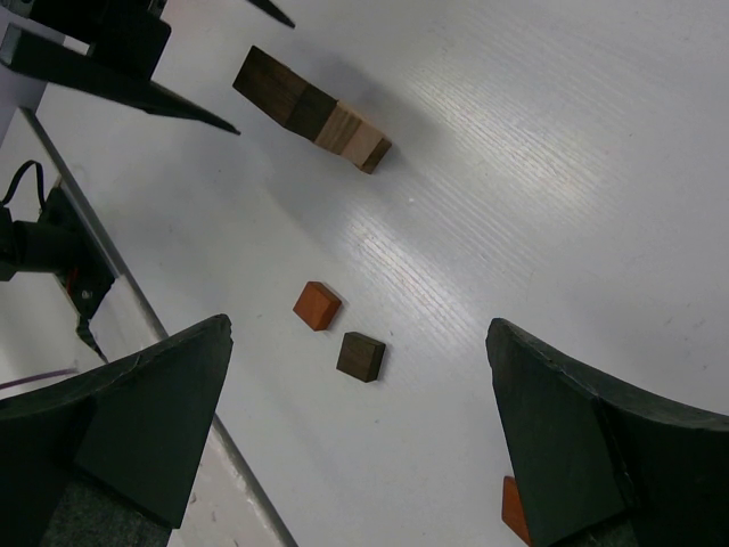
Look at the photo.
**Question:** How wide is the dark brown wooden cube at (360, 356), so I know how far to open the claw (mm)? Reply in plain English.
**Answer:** In reality, the dark brown wooden cube at (360, 356) is 32 millimetres wide.

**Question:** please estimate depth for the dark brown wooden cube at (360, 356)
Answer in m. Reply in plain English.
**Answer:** The dark brown wooden cube at (360, 356) appears at a camera distance of 0.334 metres.

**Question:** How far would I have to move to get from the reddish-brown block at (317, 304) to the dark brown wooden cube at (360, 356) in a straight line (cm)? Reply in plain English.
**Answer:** A straight line from the reddish-brown block at (317, 304) to the dark brown wooden cube at (360, 356) would be 5.5 centimetres long.

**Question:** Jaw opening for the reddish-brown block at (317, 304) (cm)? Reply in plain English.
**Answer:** The reddish-brown block at (317, 304) is roughly 3.2 centimetres across.

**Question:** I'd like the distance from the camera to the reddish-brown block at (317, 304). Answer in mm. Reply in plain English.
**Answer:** From where the picture was taken, the reddish-brown block at (317, 304) is about 357 millimetres away.

